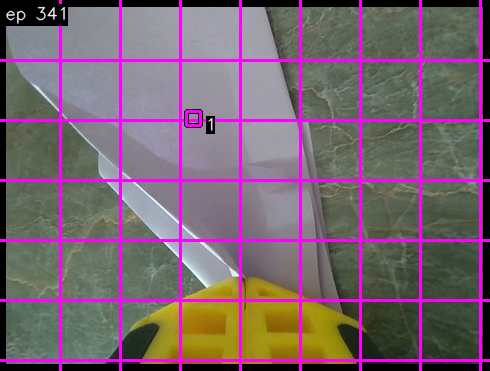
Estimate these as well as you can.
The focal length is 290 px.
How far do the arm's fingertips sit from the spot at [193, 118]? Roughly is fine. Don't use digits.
seventy-two millimetres
